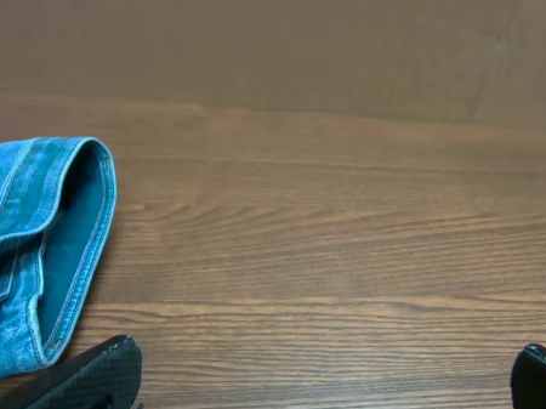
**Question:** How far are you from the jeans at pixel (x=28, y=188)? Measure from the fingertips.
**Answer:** Roughly 26cm

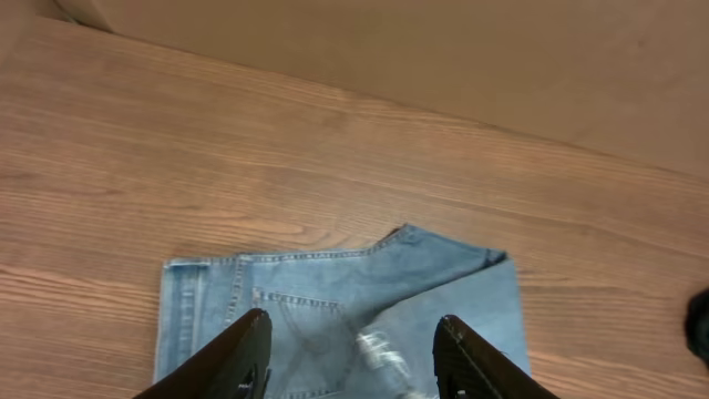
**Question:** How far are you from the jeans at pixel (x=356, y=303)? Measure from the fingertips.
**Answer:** Roughly 43cm

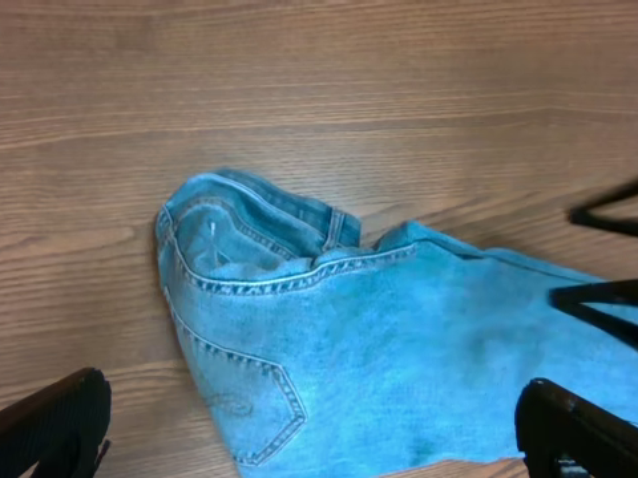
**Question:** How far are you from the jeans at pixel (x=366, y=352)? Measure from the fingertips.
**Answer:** Roughly 32cm

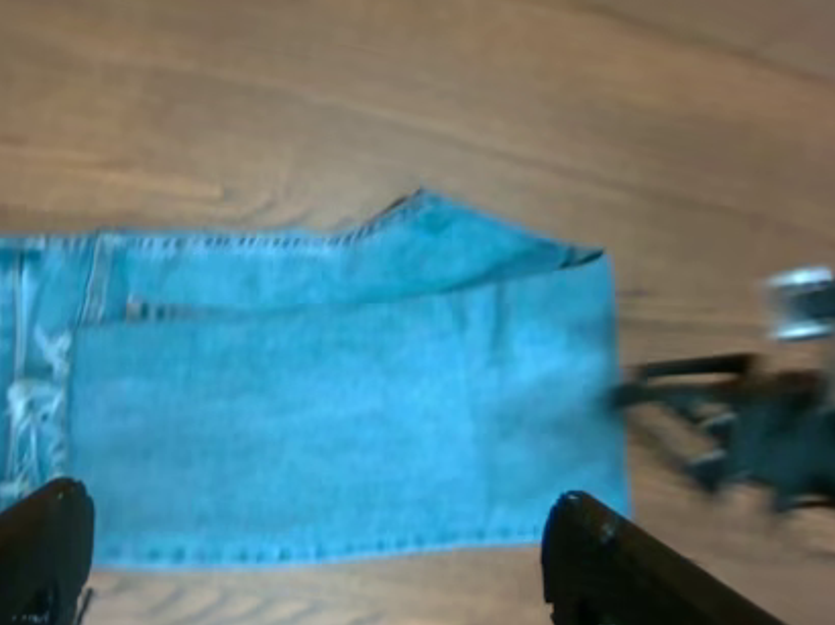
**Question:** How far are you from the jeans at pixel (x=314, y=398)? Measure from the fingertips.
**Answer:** Roughly 39cm

